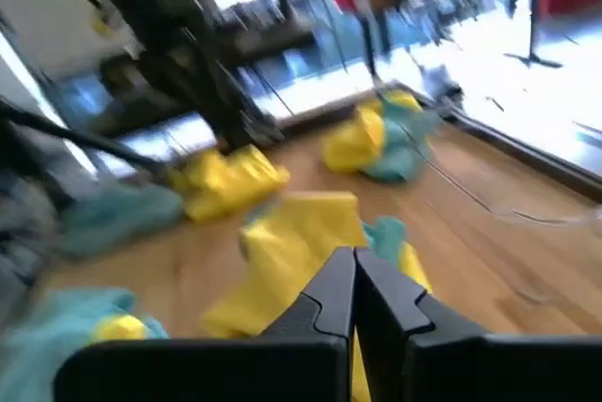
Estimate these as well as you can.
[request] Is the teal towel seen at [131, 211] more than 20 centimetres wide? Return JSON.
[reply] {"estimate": false}
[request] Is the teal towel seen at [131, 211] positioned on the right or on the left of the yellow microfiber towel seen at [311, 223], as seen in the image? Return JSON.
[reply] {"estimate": "left"}
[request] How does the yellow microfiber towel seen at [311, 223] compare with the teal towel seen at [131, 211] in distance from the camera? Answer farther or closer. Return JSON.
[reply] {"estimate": "closer"}
